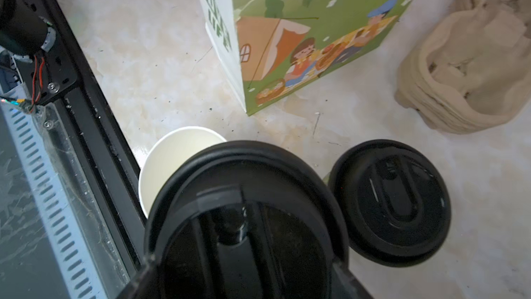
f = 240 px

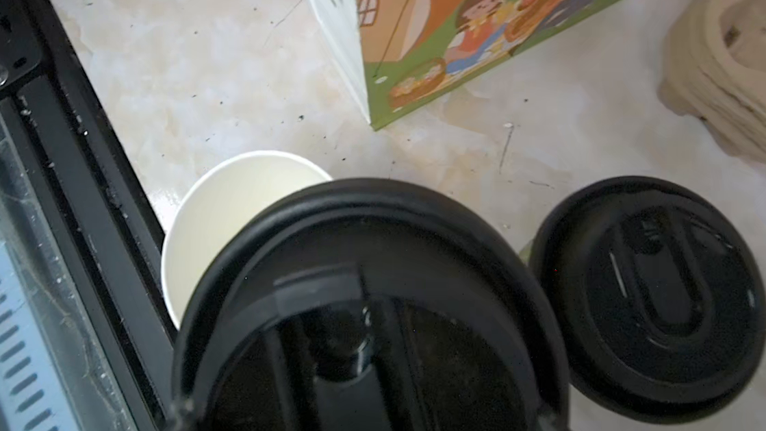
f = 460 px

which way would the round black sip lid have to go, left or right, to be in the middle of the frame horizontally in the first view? left
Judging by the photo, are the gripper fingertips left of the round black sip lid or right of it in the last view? left
